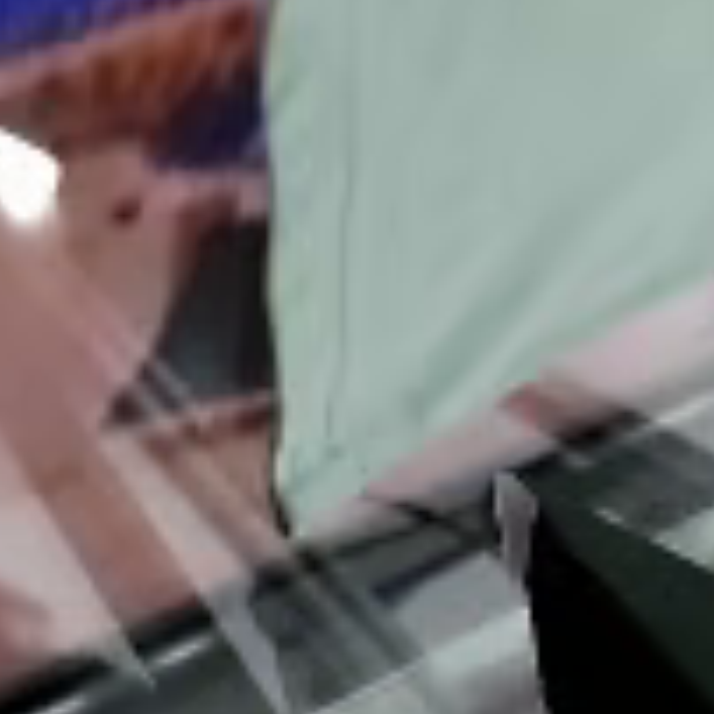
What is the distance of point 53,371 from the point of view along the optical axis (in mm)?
301

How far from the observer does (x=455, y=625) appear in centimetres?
46.9

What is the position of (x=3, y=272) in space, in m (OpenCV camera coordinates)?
(-0.058, -0.014, 0.276)

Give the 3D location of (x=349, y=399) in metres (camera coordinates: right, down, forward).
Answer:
(-0.002, 0.009, 0.371)

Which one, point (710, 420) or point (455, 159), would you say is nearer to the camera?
point (455, 159)

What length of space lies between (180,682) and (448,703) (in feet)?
0.371

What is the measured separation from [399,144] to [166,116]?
60 millimetres

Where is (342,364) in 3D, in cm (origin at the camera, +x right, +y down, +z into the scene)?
(-0.3, 0.1, 36.0)

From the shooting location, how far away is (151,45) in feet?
0.863

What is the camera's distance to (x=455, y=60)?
316 millimetres

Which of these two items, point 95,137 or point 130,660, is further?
point 130,660

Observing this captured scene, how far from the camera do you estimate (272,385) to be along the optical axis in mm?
348

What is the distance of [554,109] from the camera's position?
0.348 m

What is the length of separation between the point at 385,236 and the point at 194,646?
115mm

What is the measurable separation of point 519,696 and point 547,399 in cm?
12.2

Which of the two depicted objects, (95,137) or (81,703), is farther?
(81,703)

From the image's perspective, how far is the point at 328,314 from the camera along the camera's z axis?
0.345 meters

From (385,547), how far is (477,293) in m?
0.081

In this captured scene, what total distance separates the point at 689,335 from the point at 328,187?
0.169 m

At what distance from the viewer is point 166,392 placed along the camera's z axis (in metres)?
0.327

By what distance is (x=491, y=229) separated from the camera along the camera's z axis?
36.3 centimetres
